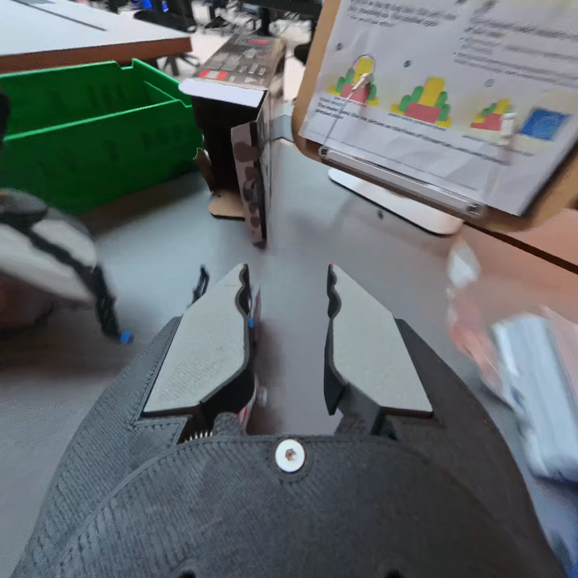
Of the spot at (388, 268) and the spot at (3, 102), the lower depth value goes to the spot at (3, 102).
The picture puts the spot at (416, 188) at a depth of 28.7 cm.
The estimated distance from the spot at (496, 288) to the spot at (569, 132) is 16.4 cm.
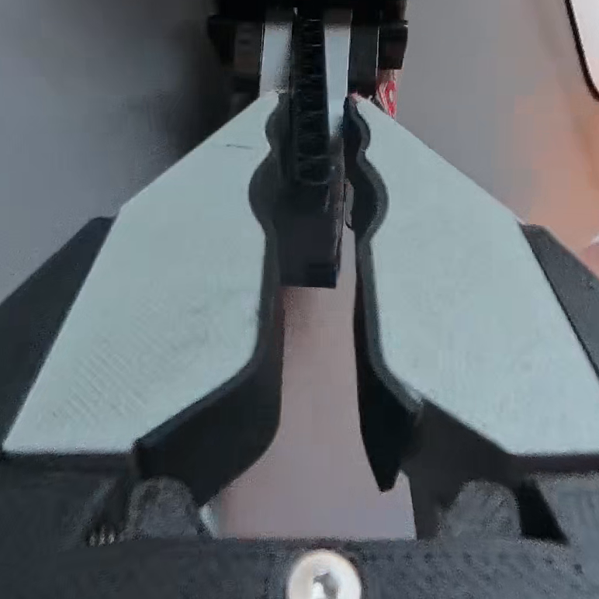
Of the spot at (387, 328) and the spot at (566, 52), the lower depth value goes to the spot at (387, 328).
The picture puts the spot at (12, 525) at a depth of 6.5 cm.
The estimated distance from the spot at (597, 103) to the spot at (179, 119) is 34.4 cm.
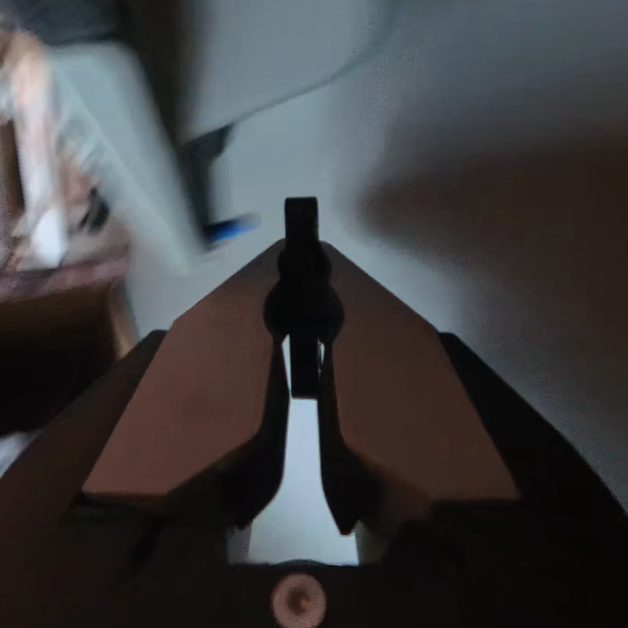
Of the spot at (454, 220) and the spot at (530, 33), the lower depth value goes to the spot at (530, 33).
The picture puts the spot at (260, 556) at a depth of 25.6 cm.
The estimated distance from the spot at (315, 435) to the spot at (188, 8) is 16.0 cm.
